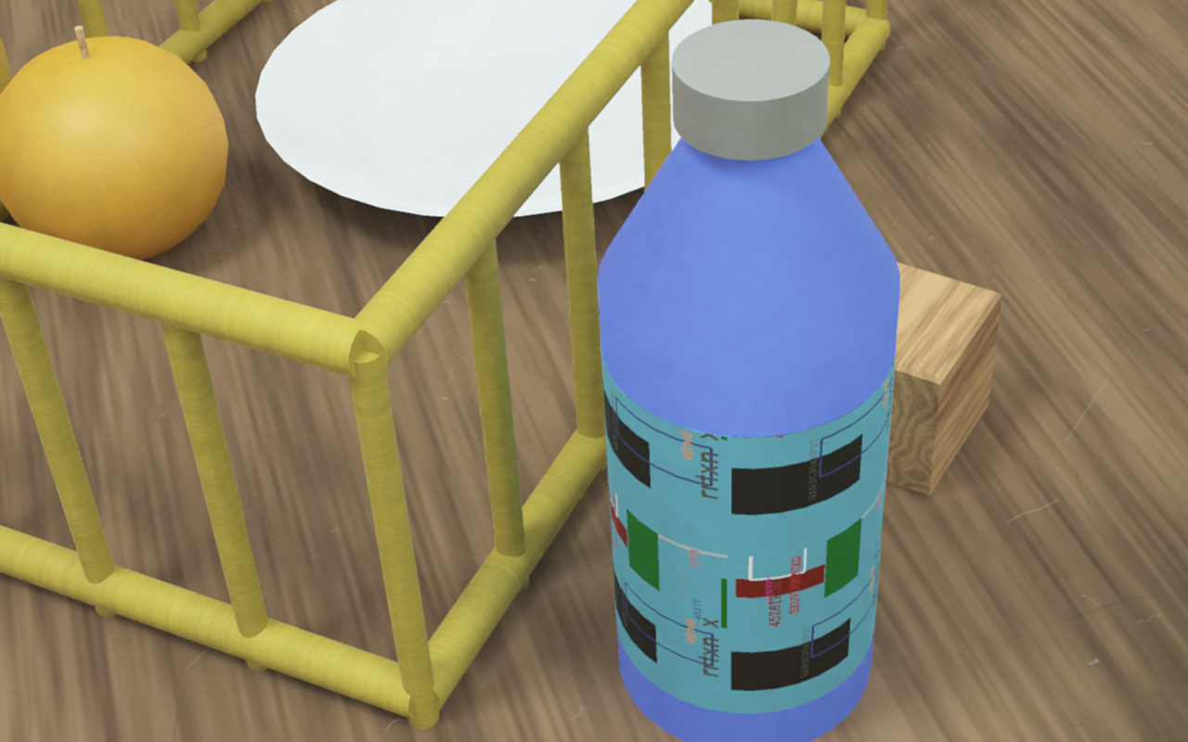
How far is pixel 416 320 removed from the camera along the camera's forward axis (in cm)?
38.0

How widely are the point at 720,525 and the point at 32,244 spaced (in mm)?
160

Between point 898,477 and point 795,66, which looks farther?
point 898,477

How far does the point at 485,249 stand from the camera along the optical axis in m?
0.409

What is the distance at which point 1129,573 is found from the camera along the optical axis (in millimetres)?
475

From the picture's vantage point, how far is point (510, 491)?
0.457 metres

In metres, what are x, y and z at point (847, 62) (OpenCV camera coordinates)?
(0.089, -0.108, 0.647)

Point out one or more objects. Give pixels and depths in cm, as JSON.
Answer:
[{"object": "plate", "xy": [445, 95], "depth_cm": 66.0}]

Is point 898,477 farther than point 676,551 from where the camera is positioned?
Yes

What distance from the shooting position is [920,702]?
44.6 centimetres

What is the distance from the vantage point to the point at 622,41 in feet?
1.489

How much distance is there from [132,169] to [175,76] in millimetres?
36

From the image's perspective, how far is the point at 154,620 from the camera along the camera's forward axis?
0.466 meters

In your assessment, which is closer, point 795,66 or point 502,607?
point 795,66

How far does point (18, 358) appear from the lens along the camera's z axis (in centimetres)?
42.4

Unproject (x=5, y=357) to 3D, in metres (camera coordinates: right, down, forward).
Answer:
(-0.180, -0.004, 0.564)

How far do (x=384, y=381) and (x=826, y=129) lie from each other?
11.49 inches

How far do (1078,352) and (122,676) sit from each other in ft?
0.934
